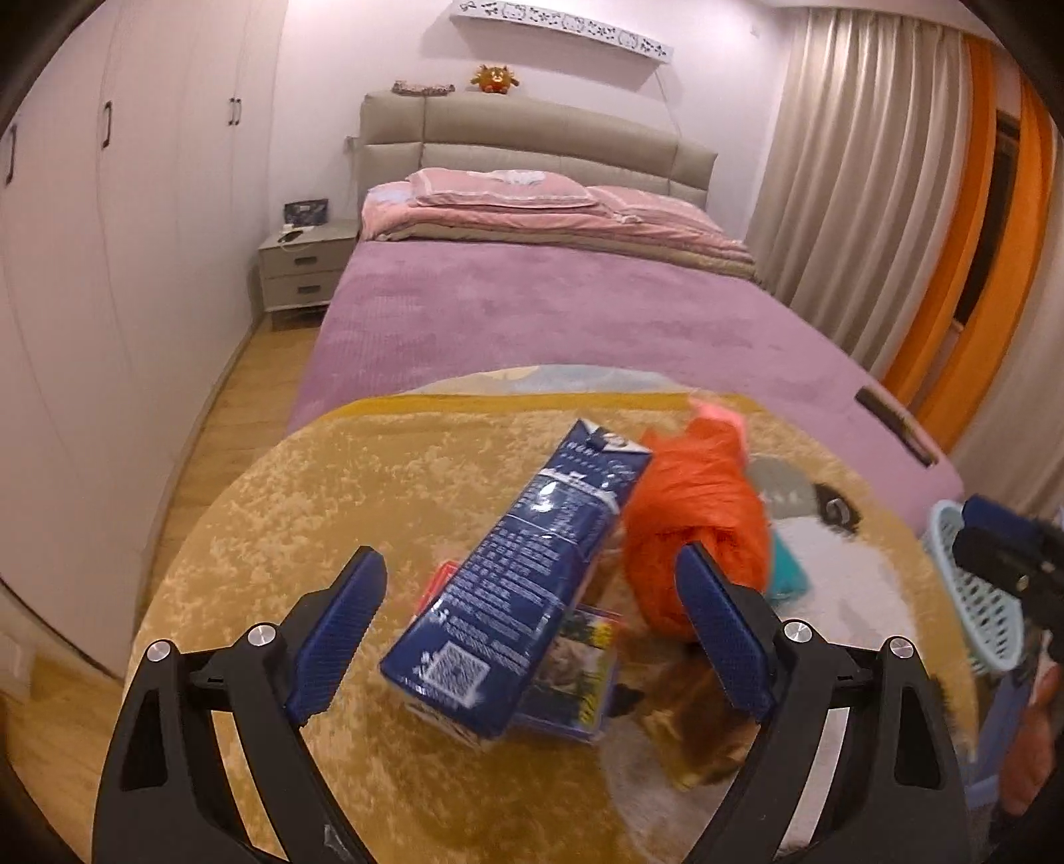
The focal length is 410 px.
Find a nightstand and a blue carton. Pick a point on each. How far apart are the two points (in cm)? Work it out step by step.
Nightstand: pixel (300, 274), depth: about 154.2 cm
Blue carton: pixel (467, 658), depth: about 9.8 cm
Offset across the image: about 131.9 cm
Depth offset = 154.2 - 9.8 = 144.4 cm
Straight-line distance = sqrt(offset across the image^2 + depth offset^2) = sqrt(131.9^2 + 144.4^2) = 195.6 cm
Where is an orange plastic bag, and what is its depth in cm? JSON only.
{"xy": [696, 493], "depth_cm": 17.7}
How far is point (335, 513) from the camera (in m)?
0.205
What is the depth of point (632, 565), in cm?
18.2
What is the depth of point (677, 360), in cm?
82.2
